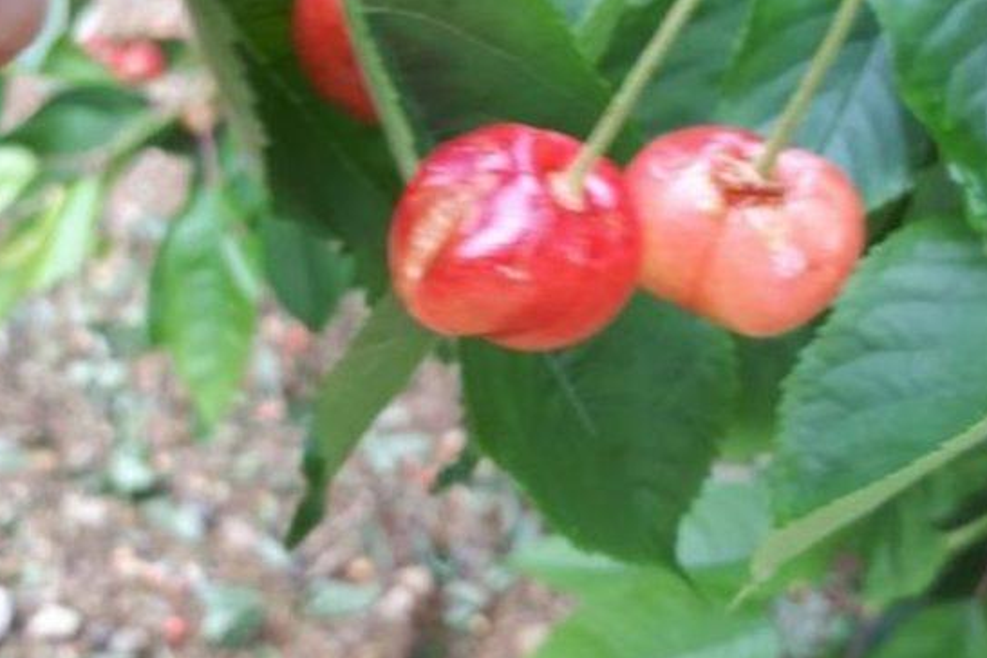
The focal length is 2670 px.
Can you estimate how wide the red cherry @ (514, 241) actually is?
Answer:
roughly 0.023m
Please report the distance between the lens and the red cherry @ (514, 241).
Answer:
roughly 0.245m
